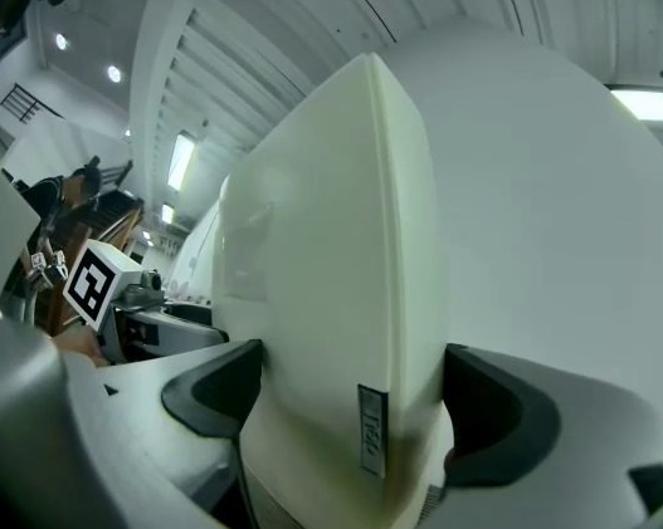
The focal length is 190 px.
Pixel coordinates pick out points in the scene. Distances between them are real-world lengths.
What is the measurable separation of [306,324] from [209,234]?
162.5cm

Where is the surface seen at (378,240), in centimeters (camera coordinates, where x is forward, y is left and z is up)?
(6.8, -1.7, 0.9)

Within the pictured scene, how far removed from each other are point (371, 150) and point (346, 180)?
1.7 centimetres

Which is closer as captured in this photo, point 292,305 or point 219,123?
point 292,305

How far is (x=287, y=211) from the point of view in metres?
0.101

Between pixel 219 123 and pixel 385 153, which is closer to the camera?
pixel 385 153

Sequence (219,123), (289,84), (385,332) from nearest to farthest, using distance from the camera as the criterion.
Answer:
1. (385,332)
2. (289,84)
3. (219,123)

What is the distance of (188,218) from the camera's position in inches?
137.08

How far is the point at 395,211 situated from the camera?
0.216ft

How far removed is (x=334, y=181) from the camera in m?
0.083

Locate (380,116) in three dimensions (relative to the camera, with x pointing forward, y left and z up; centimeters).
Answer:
(6.9, -2.1, 6.7)

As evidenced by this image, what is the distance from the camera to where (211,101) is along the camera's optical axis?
1.203 meters

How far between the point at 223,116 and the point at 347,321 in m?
2.142

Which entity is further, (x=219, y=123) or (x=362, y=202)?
(x=219, y=123)

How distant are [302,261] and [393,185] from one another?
0.181 feet

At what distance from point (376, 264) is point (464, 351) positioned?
2.77 inches

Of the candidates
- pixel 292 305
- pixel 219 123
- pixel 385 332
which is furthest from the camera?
pixel 219 123

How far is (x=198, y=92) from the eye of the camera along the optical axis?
1.117 m

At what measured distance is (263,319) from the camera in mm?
112

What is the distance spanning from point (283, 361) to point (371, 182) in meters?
0.103

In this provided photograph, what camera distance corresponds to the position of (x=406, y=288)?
65 mm

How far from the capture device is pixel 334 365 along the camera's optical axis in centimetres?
8.0

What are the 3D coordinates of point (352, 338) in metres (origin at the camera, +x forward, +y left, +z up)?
(0.074, -0.008, -0.030)
